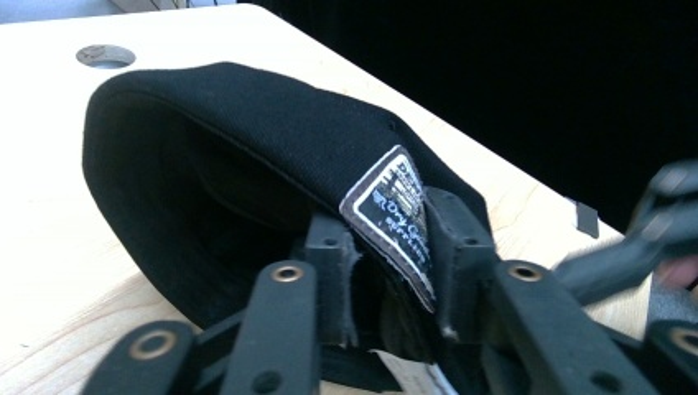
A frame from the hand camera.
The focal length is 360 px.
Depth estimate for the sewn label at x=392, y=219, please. 9.0 centimeters.
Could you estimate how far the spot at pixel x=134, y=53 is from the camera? 36.2 centimeters.
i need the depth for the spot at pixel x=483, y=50 61.3 centimeters.
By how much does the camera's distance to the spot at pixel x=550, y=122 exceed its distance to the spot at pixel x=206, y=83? 50.6 centimeters.
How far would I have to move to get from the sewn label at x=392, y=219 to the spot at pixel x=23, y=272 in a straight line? 21.5 centimeters.
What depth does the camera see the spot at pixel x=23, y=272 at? 19.1 centimeters.
